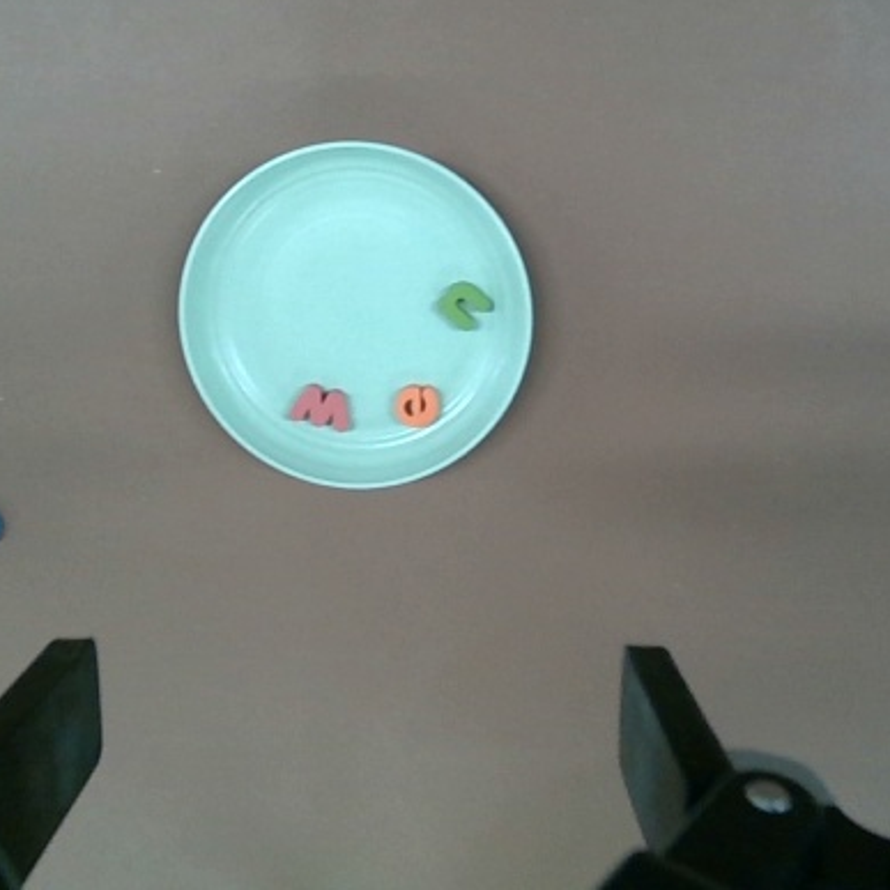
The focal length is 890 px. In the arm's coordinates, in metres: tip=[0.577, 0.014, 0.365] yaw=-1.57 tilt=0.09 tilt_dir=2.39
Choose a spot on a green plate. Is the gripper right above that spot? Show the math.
Green plate: pixel (309, 279)
Spot straight below the gripper: (441, 330)
Offset right in the picture ≈ -0.076 m
Offset up in the picture ≈ 0.030 m
Picture right, in the arm's axes = (cos(yaw), sin(yaw)) = (cos(-1.57), sin(-1.57)) = (0.001, -1.000)
Picture up, in the arm's axes = (-sin(yaw), cos(yaw)) = (1.000, 0.001)
Move = offset right · picture right + offset up · picture up = -0.076 · (0.001, -1.000) + 0.030 · (1.000, 0.001) = (0.030, 0.076) m
Goal = tip + move = (0.577, 0.014) + (0.030, 0.076) = (0.607, 0.090) m
Distance to move = √(0.030² + 0.076²) = 0.082 m
Lined up (within 0.02 m)? 0.082 ≥ 0.02, so no
